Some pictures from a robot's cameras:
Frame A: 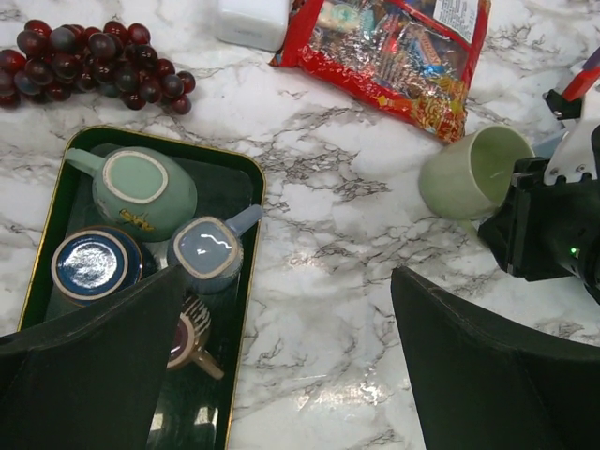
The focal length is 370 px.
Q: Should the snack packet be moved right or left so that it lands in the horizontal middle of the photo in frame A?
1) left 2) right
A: 1)
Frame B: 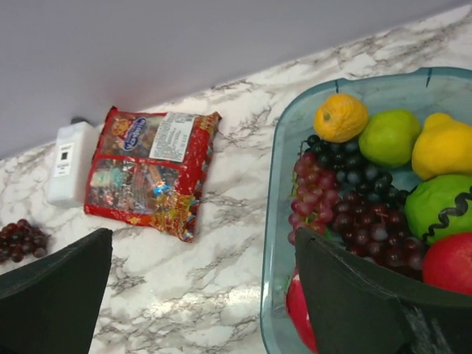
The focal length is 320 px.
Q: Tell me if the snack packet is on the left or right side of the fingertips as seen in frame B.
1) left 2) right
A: 1)
